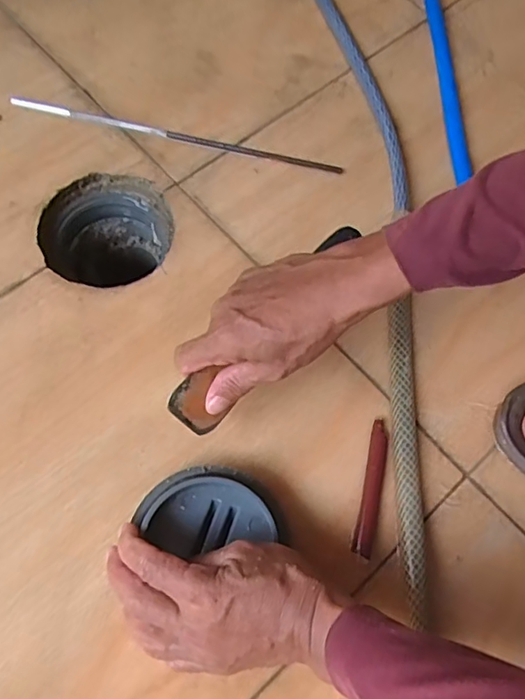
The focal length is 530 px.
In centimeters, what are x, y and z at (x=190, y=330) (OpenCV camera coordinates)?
(-6.5, -1.7, 49.1)

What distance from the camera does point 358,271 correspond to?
34.9 cm

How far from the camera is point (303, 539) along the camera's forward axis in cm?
42.0

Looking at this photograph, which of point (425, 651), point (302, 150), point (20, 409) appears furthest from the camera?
point (302, 150)

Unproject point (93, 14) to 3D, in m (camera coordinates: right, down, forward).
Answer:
(-0.196, -0.389, 0.642)

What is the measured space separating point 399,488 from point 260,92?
0.45m

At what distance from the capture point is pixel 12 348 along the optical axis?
48.1 centimetres

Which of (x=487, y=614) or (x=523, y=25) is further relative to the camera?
(x=523, y=25)

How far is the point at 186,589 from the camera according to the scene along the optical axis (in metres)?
0.34

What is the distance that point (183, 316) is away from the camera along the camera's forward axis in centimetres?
49.6

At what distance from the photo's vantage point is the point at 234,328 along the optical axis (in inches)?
14.52

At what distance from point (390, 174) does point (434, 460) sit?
29.5 cm

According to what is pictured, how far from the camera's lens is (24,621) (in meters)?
0.40

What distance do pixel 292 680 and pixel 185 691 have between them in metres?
0.08

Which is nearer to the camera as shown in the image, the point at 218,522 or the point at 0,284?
the point at 218,522

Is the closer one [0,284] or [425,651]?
[425,651]

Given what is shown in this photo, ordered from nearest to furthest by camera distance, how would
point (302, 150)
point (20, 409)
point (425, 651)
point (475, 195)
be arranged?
point (425, 651) < point (475, 195) < point (20, 409) < point (302, 150)

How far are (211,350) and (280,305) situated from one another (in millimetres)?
59

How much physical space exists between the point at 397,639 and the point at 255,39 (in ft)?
2.06

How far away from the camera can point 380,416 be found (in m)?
0.47

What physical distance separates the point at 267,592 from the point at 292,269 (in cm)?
21.6

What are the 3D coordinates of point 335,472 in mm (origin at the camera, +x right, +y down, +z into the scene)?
(63, 106, 451)

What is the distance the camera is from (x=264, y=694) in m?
0.38
